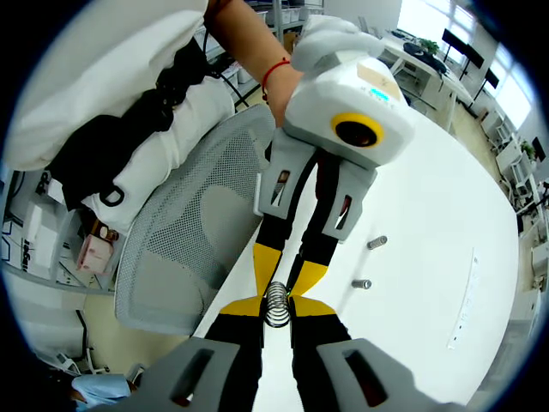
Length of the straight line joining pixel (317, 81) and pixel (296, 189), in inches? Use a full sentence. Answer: The direct distance between pixel (317, 81) and pixel (296, 189) works out to 3 inches.
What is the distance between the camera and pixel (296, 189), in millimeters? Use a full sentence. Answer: Pixel (296, 189) is at a depth of 130 millimeters.
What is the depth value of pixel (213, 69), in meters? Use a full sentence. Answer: From where the picture was taken, pixel (213, 69) is about 0.21 meters away.
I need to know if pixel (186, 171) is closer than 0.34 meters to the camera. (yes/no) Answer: Yes
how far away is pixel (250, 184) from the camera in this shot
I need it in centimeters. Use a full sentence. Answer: The camera sees pixel (250, 184) at a depth of 36 centimeters.
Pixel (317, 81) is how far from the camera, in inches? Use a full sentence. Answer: Looking through the camera, pixel (317, 81) is about 3 inches away.
